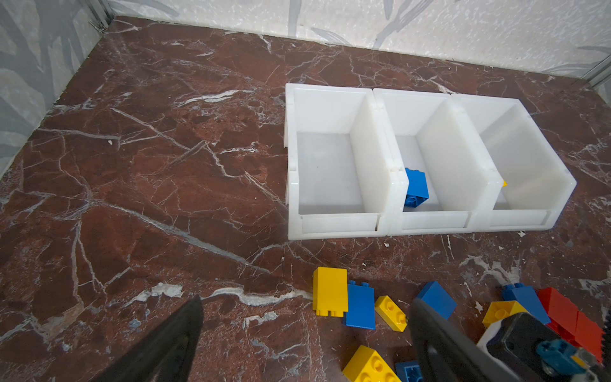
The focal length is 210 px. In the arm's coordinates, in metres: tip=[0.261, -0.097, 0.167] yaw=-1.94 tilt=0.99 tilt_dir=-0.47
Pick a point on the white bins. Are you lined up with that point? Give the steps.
White bins: at (390, 228)
Going straight down, the gripper lands at: (281, 316)
Gap right in the picture ≈ 0.121 m
Gap up in the picture ≈ 0.086 m
Picture right, in the arm's axes = (cos(yaw), sin(yaw)) = (cos(-1.94), sin(-1.94)) = (-0.361, -0.933)
Picture up, in the arm's axes = (-sin(yaw), cos(yaw)) = (0.933, -0.361)
Move = gap right · picture right + gap up · picture up = 0.121 · (-0.361, -0.933) + 0.086 · (0.933, -0.361) = (0.037, -0.144) m
New position = tip + move = (0.261, -0.097) + (0.037, -0.144) = (0.298, -0.241) m
Length of the move = √(0.037² + (-0.144)²) = 0.149 m
Lined up (within 0.02 m)? 0.149 ≥ 0.02, so no
